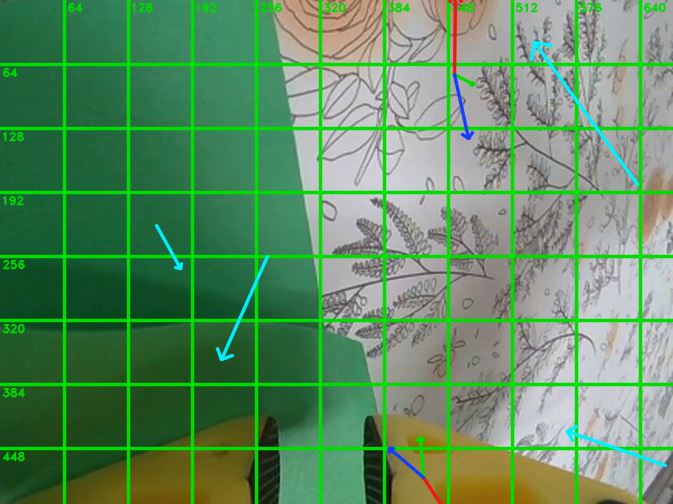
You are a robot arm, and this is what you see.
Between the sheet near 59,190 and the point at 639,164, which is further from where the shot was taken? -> point at 639,164
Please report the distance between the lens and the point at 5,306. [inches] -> 2.7
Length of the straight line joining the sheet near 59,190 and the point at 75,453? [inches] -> 1.3
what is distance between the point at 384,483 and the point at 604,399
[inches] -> 11.5
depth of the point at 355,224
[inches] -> 4.7
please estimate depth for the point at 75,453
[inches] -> 2.9
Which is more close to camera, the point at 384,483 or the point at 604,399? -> point at 384,483
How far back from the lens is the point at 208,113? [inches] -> 3.2
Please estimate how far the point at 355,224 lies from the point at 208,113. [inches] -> 1.8
